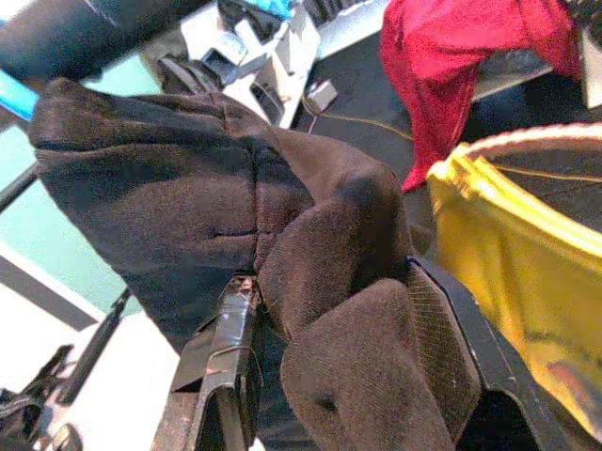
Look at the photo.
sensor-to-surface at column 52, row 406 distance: 31 inches.
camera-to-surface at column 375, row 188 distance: 4 inches.
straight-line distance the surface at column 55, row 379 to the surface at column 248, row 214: 39 inches.
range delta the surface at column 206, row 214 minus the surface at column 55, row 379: -28 inches.
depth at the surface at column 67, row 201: 4 inches.
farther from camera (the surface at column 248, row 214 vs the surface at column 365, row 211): The surface at column 248, row 214.
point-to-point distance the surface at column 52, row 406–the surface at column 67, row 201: 37 inches.
